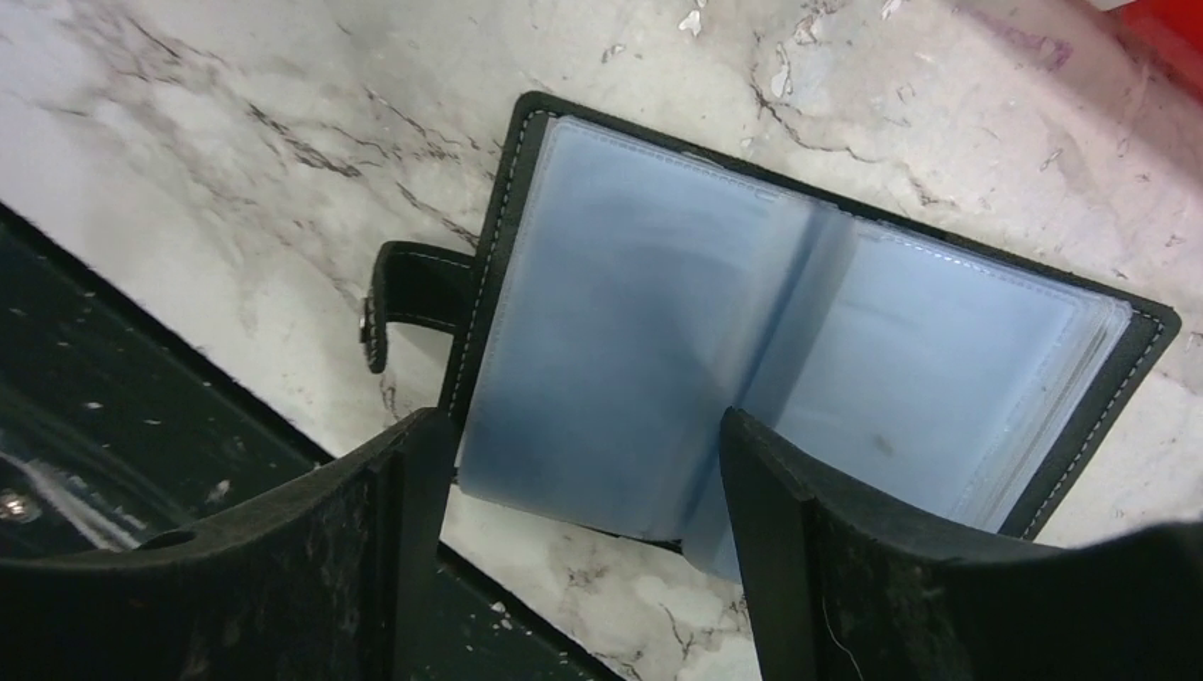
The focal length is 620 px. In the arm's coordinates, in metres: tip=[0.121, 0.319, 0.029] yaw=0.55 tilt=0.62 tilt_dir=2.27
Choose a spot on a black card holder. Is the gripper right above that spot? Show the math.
Black card holder: at (436, 287)
Where the gripper would land: (583, 421)
Gap right in the picture ~ -0.039 m
Gap up in the picture ~ 0.031 m
Picture right, in the arm's axes = (cos(yaw), sin(yaw)) = (cos(0.55), sin(0.55)) = (0.853, 0.523)
Picture up, in the arm's axes = (-sin(yaw), cos(yaw)) = (-0.523, 0.853)
Move = gap right * picture right + gap up * picture up = -0.039 * (0.853, 0.523) + 0.031 * (-0.523, 0.853) = (-0.049, 0.006) m
Target = tip + move = (0.121, 0.319) + (-0.049, 0.006) = (0.072, 0.325) m
Length of the move = sqrt((-0.049)**2 + 0.006**2) = 0.049 m
Lined up (within 0.02 m)? 0.049 >= 0.02, so no
